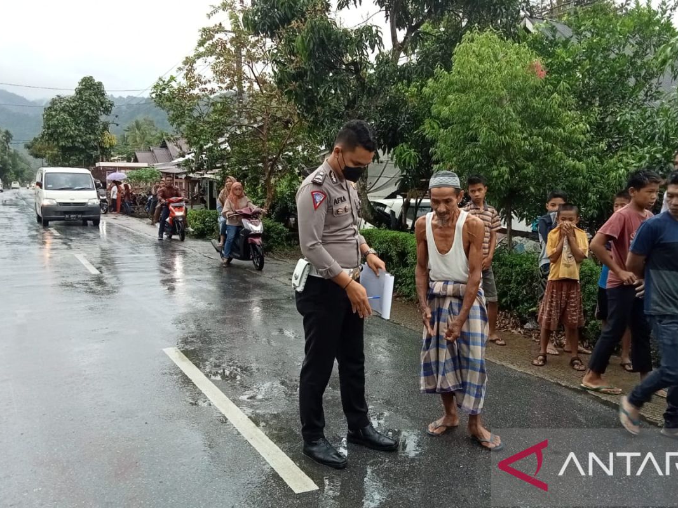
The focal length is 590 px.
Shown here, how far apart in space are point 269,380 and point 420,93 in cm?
533

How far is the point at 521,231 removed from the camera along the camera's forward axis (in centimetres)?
1051

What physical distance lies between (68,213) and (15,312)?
1310 centimetres

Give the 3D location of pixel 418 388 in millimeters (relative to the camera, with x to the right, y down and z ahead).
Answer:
(633, 1071, 4689)

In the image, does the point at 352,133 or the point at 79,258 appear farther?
the point at 79,258

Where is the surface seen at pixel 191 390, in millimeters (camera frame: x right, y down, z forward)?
(-1144, 1058, 4611)

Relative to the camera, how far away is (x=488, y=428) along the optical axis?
3897 millimetres

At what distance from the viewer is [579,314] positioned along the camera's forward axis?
5304 millimetres

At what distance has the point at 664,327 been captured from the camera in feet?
12.0

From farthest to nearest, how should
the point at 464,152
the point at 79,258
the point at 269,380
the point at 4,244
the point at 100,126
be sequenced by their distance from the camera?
the point at 100,126
the point at 4,244
the point at 79,258
the point at 464,152
the point at 269,380

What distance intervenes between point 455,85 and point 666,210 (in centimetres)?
374

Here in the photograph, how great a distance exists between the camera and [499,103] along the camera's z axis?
6.66 meters

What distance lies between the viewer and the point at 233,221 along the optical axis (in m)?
11.0

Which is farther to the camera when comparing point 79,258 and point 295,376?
point 79,258

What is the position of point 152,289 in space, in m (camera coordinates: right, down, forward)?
(-2.73, 0.51, 8.69)

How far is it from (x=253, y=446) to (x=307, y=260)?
1244 millimetres

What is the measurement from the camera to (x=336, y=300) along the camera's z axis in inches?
132

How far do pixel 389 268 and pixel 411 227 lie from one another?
121 inches

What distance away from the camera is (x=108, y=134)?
152ft

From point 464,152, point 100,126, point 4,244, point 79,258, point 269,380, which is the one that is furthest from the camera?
point 100,126

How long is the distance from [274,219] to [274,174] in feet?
3.73

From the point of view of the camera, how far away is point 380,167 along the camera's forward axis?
13629 millimetres

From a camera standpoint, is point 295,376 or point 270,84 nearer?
point 295,376
